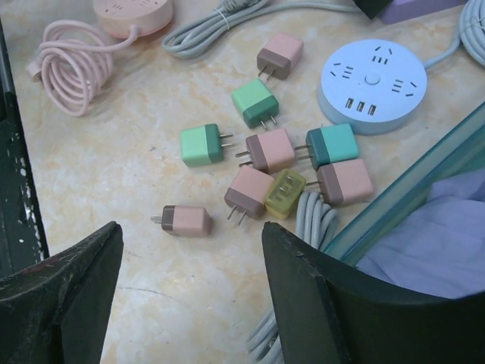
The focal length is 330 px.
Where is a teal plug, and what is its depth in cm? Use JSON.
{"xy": [331, 143], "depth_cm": 34.5}
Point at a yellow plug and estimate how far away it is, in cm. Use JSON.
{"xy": [289, 185], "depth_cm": 32.1}
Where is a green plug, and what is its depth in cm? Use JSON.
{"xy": [255, 101], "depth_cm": 37.7}
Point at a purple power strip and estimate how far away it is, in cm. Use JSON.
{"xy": [389, 15], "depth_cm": 39.4}
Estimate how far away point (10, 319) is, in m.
0.061
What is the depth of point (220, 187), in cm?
38.1
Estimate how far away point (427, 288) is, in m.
0.262
